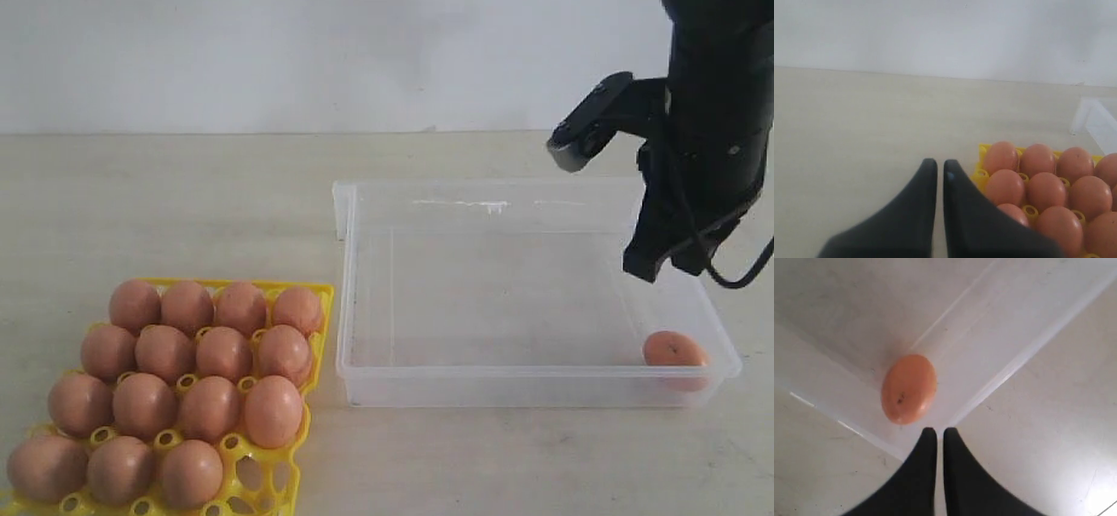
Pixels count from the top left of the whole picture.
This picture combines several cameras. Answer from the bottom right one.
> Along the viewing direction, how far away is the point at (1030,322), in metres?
0.244 metres
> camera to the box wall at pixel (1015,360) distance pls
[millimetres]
257 millimetres
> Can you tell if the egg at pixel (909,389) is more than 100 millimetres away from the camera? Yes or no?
yes
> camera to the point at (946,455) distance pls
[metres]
0.100 metres
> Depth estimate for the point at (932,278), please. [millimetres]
207 millimetres
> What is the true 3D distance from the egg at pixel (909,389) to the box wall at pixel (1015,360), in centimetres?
11.6 centimetres
